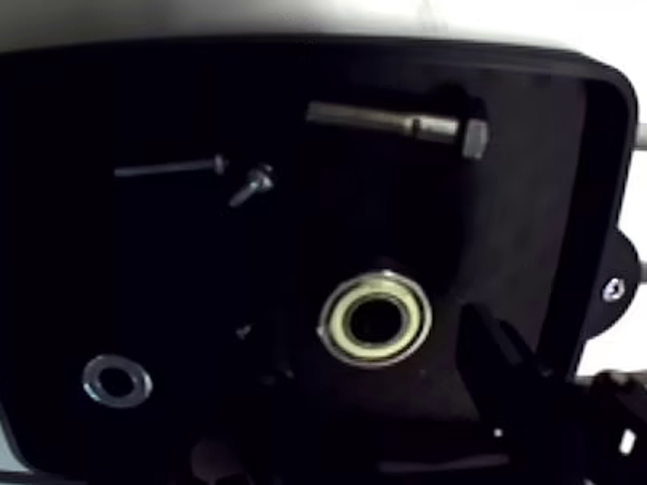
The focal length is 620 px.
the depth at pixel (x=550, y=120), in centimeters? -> 16.9
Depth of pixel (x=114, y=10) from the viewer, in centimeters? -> 15.0
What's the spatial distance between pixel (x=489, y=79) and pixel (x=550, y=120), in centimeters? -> 2.3
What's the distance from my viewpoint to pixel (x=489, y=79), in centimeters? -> 16.2
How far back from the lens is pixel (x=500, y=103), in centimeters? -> 16.6
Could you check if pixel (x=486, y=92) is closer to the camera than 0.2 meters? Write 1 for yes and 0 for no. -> 1
